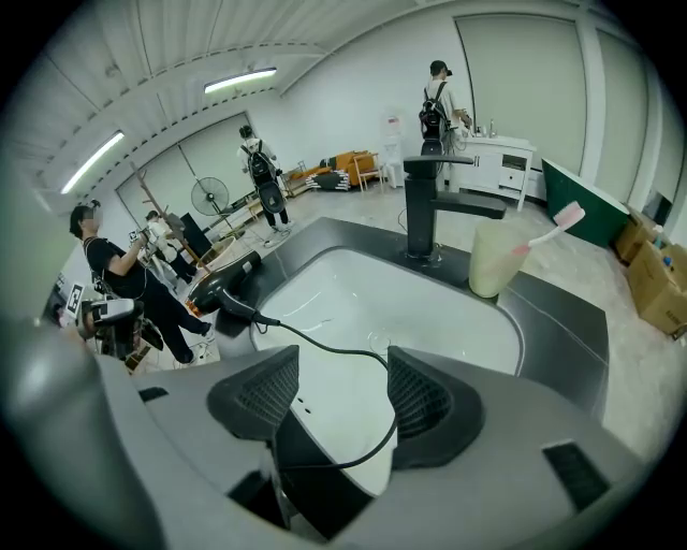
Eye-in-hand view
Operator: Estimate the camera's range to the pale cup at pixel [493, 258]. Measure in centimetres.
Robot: 17.0 centimetres
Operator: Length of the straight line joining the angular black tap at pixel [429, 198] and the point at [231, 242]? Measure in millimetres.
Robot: 2338 millimetres
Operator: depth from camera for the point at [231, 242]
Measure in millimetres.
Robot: 1879 millimetres
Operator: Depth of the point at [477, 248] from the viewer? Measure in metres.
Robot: 0.189 metres
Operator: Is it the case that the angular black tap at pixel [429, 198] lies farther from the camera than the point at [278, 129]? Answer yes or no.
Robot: no
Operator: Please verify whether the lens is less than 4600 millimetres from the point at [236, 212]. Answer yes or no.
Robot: yes
